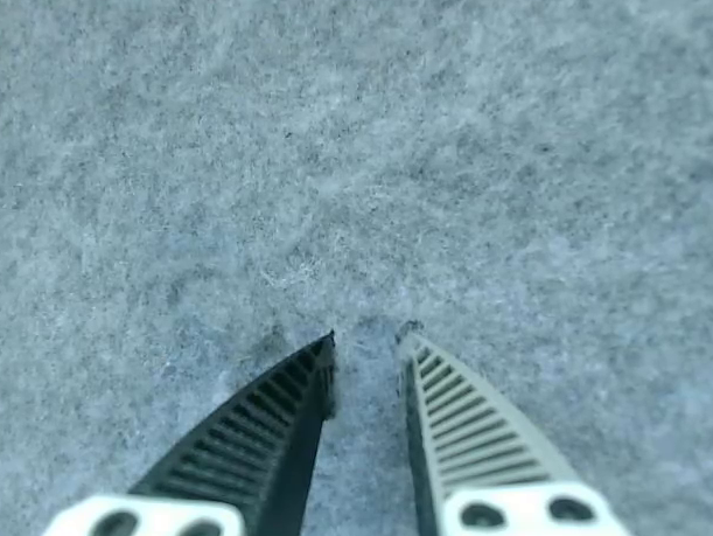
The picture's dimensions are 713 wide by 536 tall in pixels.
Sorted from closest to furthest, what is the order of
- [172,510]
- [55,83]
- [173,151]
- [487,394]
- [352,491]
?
1. [172,510]
2. [487,394]
3. [352,491]
4. [173,151]
5. [55,83]

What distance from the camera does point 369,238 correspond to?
0.131 m

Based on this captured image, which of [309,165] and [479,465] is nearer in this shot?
[479,465]

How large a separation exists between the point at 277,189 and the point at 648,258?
90 millimetres

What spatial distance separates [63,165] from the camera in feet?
0.573

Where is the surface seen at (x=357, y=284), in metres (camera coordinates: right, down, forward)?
(0.000, 0.004, 0.133)

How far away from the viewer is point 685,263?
0.104 meters

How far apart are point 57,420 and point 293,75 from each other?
0.136 metres

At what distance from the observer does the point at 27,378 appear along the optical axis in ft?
0.596

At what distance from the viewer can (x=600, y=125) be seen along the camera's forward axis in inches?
4.36

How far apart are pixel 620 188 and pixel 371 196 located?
0.055 m

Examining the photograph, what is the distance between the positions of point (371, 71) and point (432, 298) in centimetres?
5.8

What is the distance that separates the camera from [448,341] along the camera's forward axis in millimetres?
123

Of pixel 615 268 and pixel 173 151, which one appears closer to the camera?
pixel 615 268

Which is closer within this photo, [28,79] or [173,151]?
[173,151]

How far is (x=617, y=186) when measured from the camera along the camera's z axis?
0.358 ft

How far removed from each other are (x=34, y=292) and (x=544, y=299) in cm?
16.4

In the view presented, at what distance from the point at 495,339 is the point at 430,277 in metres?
0.021

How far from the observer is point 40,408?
17.9 cm

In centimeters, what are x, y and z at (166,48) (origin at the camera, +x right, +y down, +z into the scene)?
(-5.7, -6.5, 15.8)

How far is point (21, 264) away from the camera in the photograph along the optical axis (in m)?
0.183

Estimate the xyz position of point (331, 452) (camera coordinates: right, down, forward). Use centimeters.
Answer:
(-0.6, 4.7, 13.5)

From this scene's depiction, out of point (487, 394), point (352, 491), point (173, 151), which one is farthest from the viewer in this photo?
point (173, 151)
